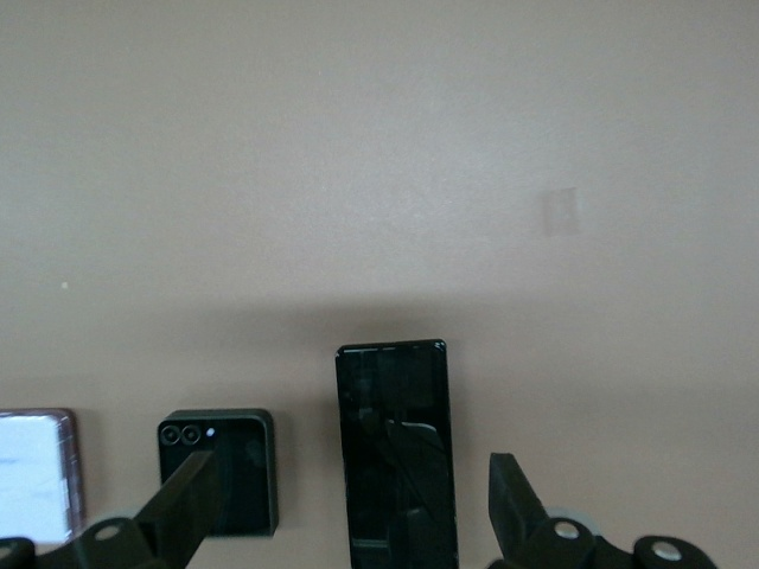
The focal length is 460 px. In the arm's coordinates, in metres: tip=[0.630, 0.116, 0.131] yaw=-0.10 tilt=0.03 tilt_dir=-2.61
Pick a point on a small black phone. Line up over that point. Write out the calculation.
Small black phone: pixel (238, 433)
Going straight down, the gripper lands at: (371, 368)
Error right in the picture ~ -0.087 m
Error up in the picture ~ -0.042 m
Picture right, in the arm's axes = (cos(yaw), sin(yaw)) = (cos(-0.10), sin(-0.10)) = (0.995, -0.100)
Picture up, in the arm's axes = (-sin(yaw), cos(yaw)) = (0.100, 0.995)
Move = error right * picture right + error up * picture up = -0.087 * (0.995, -0.100) + (-0.042) * (0.100, 0.995) = (-0.091, -0.033) m
Goal = tip + move = (0.630, 0.116) + (-0.091, -0.033) = (0.539, 0.083) m
Distance to move = sqrt((-0.091)**2 + (-0.033)**2) = 0.097 m
Lined up before moving (within 0.02 m)? 0.097 >= 0.02, so no
